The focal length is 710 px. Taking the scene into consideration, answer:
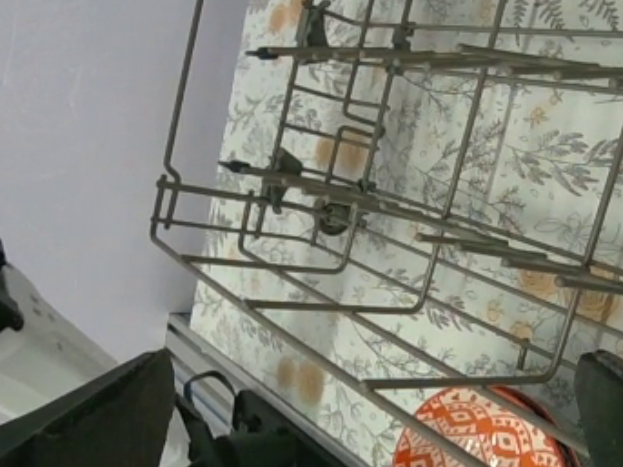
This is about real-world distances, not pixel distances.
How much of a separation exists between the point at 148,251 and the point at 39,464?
0.786m

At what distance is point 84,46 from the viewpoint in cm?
76.9

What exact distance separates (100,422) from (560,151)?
1.236 feet

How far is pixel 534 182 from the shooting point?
17.15 inches

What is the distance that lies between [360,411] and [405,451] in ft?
0.521

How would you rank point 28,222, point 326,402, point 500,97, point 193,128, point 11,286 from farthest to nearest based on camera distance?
1. point 193,128
2. point 28,222
3. point 326,402
4. point 500,97
5. point 11,286

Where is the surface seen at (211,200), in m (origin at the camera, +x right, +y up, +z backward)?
(-0.112, 0.037, -0.828)

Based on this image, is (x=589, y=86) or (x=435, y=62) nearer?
(x=589, y=86)

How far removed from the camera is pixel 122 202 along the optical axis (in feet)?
2.706

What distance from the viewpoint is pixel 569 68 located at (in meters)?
0.413

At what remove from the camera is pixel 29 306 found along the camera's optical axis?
396 mm

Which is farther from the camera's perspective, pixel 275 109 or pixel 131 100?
pixel 131 100

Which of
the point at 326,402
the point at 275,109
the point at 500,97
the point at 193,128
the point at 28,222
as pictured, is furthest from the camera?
the point at 193,128

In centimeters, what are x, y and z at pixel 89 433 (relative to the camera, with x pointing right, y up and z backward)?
(-2.9, -2.7, -9.6)

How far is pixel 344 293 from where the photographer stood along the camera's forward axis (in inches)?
23.30

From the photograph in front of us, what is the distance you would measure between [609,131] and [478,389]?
0.543 feet

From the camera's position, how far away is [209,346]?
786 mm

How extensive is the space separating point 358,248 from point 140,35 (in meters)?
0.382

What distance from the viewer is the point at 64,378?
423mm

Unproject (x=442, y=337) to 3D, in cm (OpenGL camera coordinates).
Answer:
(9.2, -7.3, -49.1)

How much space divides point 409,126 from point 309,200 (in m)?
0.144

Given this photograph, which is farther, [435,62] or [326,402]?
[326,402]

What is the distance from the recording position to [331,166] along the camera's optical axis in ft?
1.921
